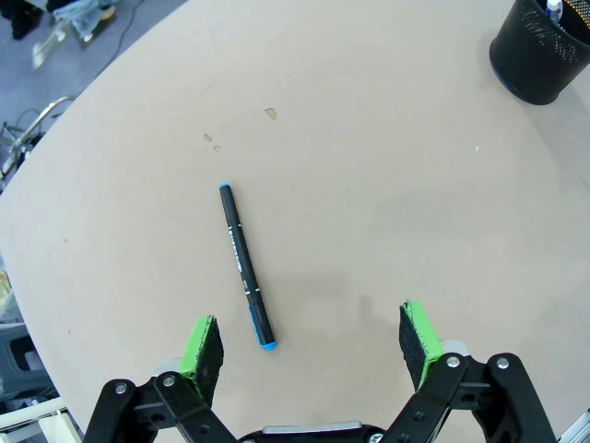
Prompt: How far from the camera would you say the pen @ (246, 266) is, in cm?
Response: approximately 24.4 cm

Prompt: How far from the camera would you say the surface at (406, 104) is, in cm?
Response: approximately 24.6 cm

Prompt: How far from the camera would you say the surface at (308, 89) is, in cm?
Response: approximately 26.0 cm

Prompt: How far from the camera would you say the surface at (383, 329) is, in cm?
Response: approximately 23.1 cm

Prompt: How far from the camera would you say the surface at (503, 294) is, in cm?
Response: approximately 21.8 cm

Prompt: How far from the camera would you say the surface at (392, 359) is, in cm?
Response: approximately 22.7 cm

